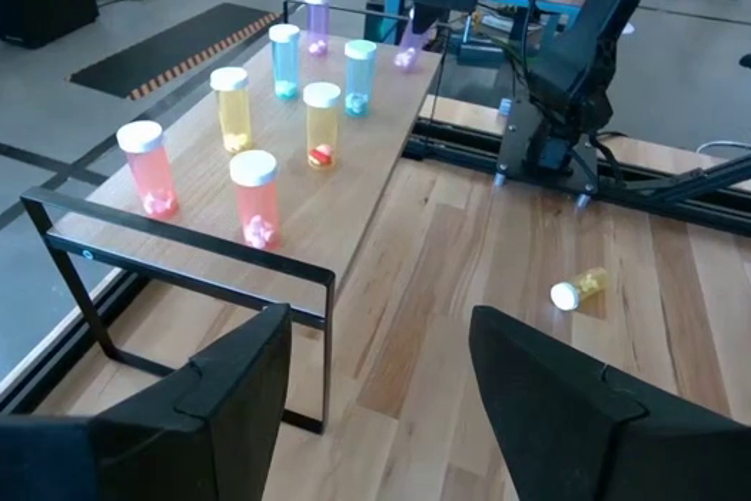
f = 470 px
> Pulling a string tight with the pink bottle at column 139, row 136 as the anchor and the white cap at column 253, row 163 as the far end, which way does it stretch in the image, right or left? Format: JSON
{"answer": "right"}
> Tapping the pink bottle at column 139, row 136 on its right side as the camera sees it: will that move the pink bottle at column 139, row 136 away from the white cap at column 253, row 163? Format: JSON
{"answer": "yes"}
